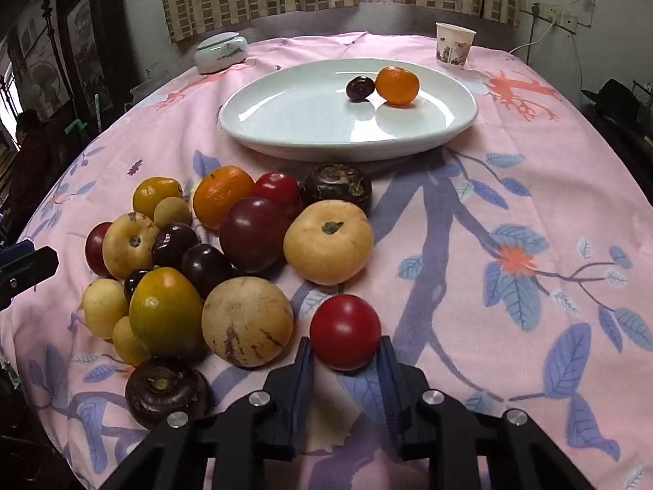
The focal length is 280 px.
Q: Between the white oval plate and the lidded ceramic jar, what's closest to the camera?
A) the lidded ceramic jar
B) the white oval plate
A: B
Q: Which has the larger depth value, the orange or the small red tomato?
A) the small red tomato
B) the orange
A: B
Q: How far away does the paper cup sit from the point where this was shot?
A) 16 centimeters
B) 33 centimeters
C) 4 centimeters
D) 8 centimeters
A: B
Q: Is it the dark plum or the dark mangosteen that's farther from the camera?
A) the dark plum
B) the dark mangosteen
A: A
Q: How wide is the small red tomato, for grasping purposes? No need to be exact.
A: 3 centimeters
